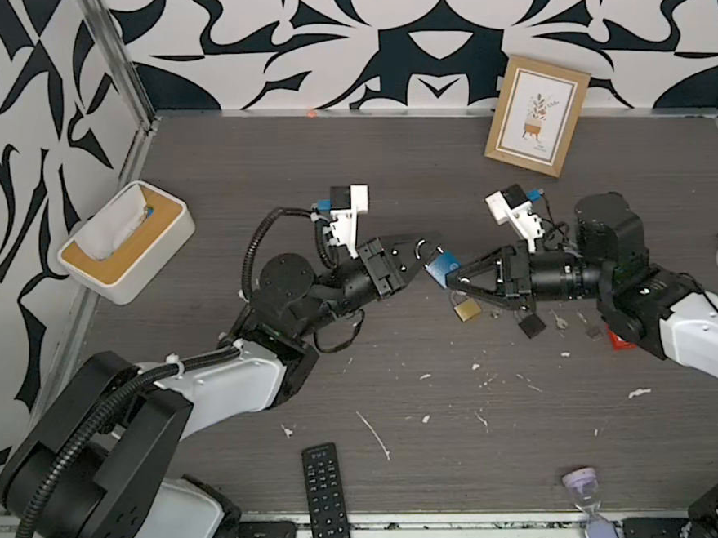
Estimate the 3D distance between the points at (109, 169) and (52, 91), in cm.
23.4
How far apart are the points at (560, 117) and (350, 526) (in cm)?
72.3
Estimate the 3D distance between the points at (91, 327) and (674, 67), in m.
1.133
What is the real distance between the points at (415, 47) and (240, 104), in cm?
38.2
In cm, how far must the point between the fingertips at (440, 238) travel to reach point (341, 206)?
12.7
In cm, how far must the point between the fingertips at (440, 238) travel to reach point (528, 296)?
13.3
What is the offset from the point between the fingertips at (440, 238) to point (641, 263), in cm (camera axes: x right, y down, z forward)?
20.9, 1.7, -10.0
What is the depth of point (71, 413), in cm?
46.2
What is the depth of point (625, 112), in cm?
129.3
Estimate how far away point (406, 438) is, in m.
0.850
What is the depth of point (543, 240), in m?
0.746
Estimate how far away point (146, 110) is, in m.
1.259
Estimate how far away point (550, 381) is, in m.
0.900
